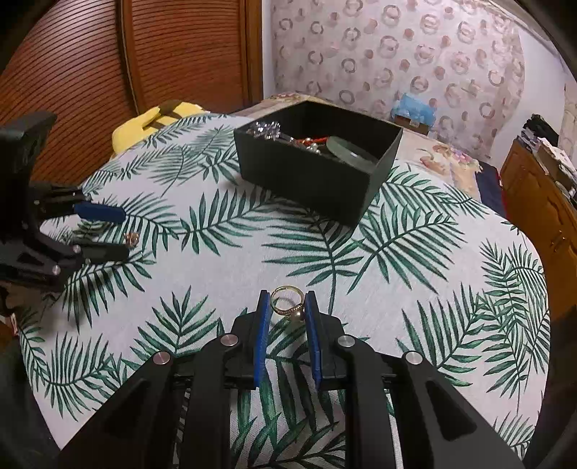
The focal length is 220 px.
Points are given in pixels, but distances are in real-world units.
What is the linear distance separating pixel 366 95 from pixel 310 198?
2007 mm

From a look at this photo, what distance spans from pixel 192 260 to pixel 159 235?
4.9cm

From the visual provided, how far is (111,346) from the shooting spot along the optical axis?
11.2 cm

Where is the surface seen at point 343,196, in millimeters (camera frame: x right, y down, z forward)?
(42, -35, 160)

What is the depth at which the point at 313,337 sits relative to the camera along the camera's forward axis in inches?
3.36

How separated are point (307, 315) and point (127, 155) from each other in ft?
1.29

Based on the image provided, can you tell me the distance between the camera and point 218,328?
12.9 cm

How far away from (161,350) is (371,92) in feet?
7.07

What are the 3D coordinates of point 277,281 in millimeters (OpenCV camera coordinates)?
(-7, 26, 150)

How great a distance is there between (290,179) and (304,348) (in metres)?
0.13

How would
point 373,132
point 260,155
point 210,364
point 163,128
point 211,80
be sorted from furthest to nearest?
point 211,80, point 163,128, point 373,132, point 260,155, point 210,364

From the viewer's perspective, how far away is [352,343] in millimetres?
76

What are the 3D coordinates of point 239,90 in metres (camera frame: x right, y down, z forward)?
(-0.287, -0.918, 1.079)

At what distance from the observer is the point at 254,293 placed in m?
0.14

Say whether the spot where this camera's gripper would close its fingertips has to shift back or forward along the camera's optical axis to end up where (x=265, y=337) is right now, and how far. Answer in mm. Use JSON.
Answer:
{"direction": "back", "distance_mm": 37}

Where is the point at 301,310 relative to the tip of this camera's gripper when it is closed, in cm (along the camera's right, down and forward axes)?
(0.7, 0.5, 0.5)

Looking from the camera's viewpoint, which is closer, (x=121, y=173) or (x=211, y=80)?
(x=121, y=173)

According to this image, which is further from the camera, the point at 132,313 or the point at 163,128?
the point at 163,128

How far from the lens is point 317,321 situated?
94 mm

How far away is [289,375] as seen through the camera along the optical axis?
4.39 inches

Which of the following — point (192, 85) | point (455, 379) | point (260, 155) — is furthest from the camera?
point (192, 85)

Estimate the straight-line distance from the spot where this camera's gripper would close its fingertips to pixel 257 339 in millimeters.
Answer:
49

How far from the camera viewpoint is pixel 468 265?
6.03 inches

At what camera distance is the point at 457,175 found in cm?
78.6

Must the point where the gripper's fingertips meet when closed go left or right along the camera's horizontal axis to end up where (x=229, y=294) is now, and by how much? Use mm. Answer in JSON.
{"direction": "left", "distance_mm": 40}

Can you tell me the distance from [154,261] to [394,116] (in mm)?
1946
